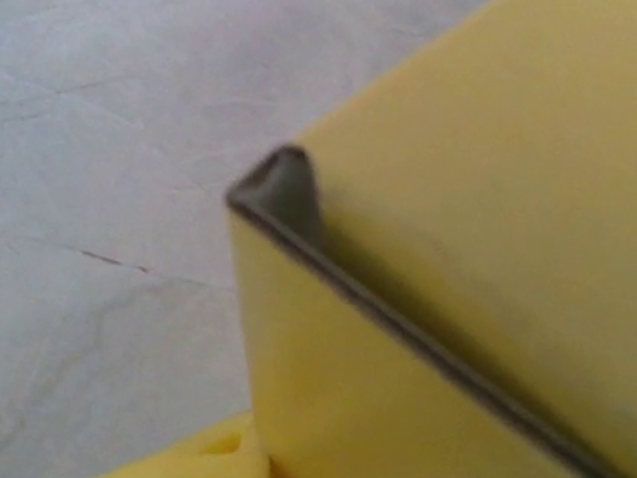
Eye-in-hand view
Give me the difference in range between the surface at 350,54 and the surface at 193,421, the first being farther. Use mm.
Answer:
60 millimetres
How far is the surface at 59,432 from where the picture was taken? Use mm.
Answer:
155 millimetres
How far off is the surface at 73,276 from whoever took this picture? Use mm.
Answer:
173 millimetres
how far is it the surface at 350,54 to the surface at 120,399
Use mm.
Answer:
124 millimetres
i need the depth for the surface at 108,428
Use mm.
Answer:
156 millimetres
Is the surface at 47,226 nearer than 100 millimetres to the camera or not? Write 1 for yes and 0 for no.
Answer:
0
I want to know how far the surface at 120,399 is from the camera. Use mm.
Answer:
159 millimetres
